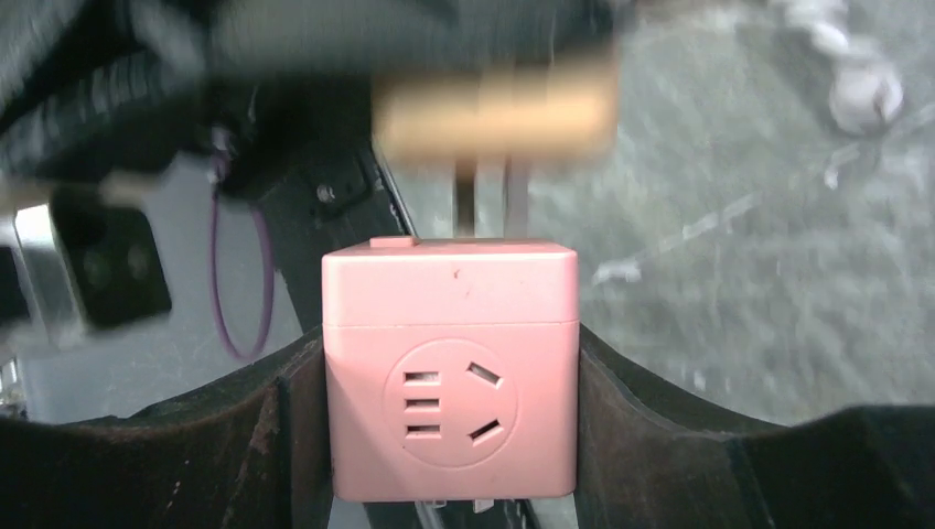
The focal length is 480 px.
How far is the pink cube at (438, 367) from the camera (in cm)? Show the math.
True size ≈ 5.7 cm
Endpoints: (327, 370), (577, 365)
Size in pixels = √((577 − 327)² + (370 − 365)²) = 250 px
Depth = focal length × true size / size in pixels = 480 × 5.7 / 250 = 10.9 cm
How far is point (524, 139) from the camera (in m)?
0.107
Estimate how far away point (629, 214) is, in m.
0.319
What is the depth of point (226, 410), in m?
0.072
